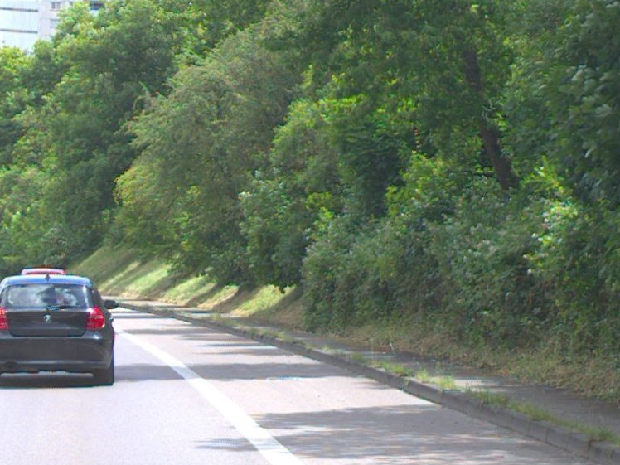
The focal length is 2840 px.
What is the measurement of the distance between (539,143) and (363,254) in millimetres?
14965

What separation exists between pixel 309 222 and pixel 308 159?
212 cm

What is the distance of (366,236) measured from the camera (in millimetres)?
56795

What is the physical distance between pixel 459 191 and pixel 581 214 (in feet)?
46.8

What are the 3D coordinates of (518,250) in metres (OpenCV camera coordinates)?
(2.74, 0.24, 37.50)

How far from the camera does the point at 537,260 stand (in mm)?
37602

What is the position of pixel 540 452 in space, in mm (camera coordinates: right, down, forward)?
(1929, 1839, 23888)

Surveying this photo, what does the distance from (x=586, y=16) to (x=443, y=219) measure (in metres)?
17.6

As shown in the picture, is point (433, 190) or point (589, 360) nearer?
point (589, 360)

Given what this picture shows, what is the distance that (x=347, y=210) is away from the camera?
64.8 m

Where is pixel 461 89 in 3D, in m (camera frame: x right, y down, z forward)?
(2.40, -2.24, 45.27)

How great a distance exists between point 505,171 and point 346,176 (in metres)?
13.9

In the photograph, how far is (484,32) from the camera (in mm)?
41232

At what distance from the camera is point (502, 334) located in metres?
40.9

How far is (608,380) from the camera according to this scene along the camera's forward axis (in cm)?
3214

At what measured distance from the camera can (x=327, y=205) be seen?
66.5 meters

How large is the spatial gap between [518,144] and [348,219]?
67.5 feet

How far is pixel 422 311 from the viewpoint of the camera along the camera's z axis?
51.7 metres

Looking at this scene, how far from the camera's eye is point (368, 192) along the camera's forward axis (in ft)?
222
